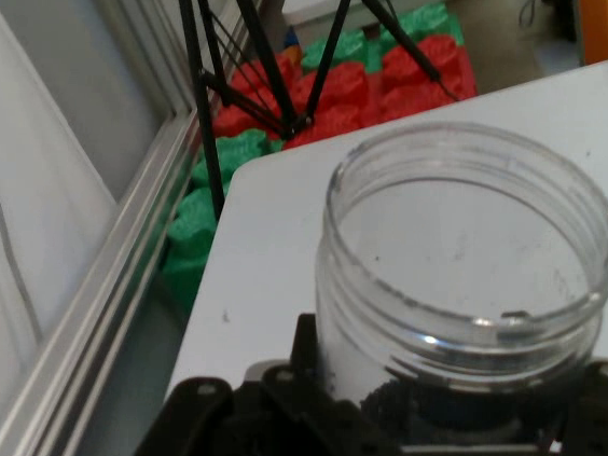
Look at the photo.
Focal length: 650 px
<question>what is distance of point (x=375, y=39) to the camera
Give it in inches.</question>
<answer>47.5 inches</answer>
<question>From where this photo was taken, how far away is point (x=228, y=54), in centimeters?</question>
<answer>124.6 centimeters</answer>
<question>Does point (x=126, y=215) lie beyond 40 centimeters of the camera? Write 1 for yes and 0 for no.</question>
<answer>1</answer>
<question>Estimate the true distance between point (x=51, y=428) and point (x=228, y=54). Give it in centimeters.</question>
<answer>84.2 centimeters</answer>
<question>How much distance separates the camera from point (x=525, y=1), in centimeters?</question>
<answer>222.1 centimeters</answer>
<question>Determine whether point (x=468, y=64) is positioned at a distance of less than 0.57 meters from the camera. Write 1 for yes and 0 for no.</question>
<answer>0</answer>
